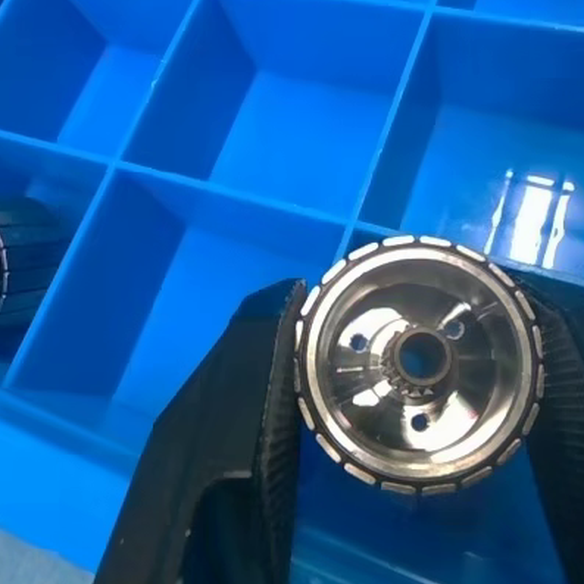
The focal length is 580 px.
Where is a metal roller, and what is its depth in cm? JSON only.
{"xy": [421, 371], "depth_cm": 8.7}
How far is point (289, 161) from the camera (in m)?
0.156
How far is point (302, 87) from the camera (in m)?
0.164
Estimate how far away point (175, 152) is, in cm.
14.5
